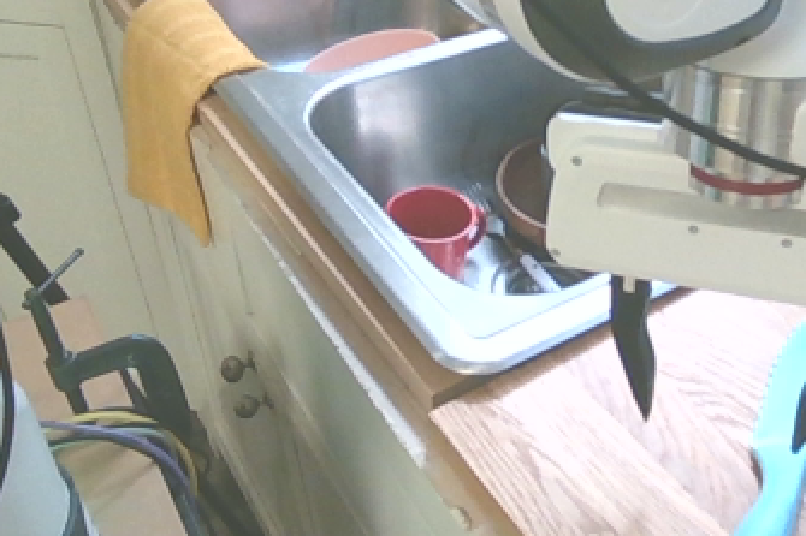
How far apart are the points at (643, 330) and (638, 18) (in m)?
0.218
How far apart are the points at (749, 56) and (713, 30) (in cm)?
4.9
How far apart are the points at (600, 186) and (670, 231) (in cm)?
4.1
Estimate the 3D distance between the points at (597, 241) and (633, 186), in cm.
3.7
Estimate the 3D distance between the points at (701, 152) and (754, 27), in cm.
7.6
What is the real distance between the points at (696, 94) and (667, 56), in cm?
6.6
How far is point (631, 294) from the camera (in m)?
0.506
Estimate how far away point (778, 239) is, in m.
0.455
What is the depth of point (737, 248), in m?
0.464
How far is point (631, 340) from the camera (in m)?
0.518
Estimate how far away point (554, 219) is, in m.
0.495
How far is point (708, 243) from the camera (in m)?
0.469
